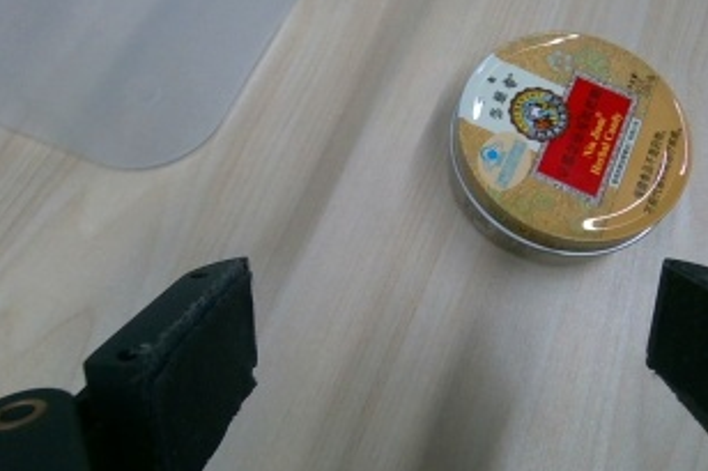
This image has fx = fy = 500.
**Question:** how wide would u say the round gold-lidded jar seen at (568, 125) is
**Answer:** 7.0 centimeters

**Question:** the depth at the round gold-lidded jar seen at (568, 125)?
**Answer:** 14.7 centimeters

